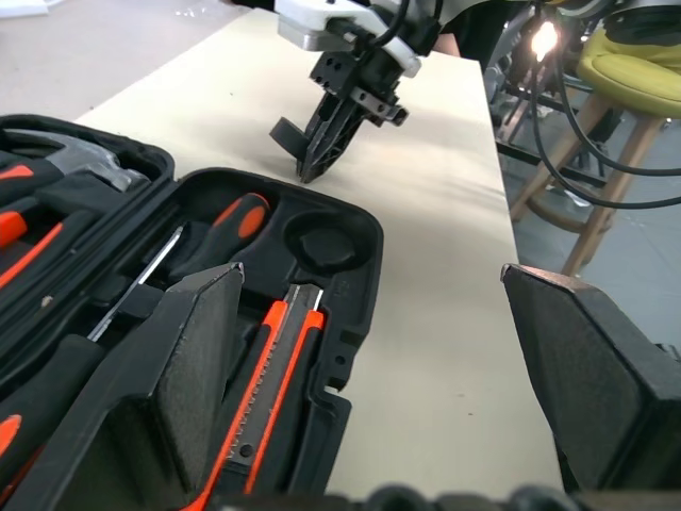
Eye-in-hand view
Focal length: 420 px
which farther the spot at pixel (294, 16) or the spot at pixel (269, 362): the spot at pixel (294, 16)
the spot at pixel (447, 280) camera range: 11.0 inches
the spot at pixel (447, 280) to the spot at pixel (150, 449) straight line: 9.4 inches
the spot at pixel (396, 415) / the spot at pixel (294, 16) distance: 8.9 inches
